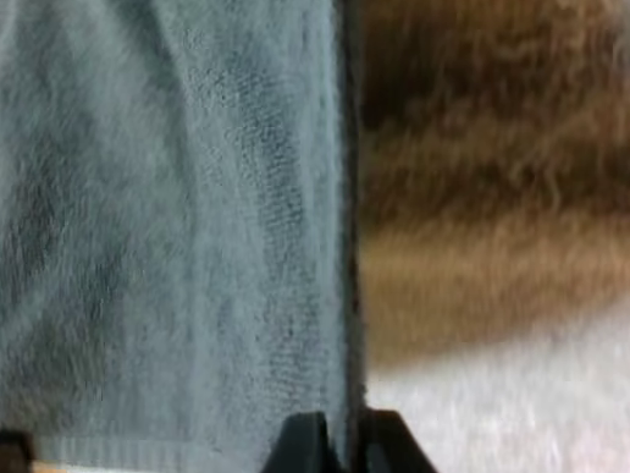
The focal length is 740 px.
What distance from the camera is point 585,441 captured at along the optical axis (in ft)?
0.668

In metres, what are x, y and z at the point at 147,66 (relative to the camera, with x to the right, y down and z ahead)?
(-0.057, -0.057, 0.253)

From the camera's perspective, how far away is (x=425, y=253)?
21.1cm

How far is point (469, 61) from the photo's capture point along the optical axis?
18.4 cm

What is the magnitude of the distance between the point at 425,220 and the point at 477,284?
0.075 feet

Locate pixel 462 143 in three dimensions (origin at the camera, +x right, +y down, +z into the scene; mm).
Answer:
(38, -24, 193)

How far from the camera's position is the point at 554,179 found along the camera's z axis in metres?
0.180

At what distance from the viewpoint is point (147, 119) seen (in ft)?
0.852

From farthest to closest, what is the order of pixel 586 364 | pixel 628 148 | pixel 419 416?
1. pixel 419 416
2. pixel 586 364
3. pixel 628 148

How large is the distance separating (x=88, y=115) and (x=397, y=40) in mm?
139

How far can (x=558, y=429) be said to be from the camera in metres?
0.209

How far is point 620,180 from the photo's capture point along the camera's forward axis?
16.9cm

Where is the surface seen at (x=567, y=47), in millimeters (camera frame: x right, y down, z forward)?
(55, -42, 166)

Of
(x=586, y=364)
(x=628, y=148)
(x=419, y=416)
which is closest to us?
(x=628, y=148)

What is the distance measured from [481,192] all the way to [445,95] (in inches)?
1.05

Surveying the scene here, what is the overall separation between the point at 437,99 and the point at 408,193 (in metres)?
0.028

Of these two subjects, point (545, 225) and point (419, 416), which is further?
point (419, 416)

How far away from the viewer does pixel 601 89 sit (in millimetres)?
165

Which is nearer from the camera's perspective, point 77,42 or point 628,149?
point 628,149

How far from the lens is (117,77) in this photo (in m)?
0.265

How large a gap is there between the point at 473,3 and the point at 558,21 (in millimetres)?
22

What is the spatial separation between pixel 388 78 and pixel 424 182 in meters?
0.029

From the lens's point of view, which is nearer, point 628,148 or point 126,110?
point 628,148
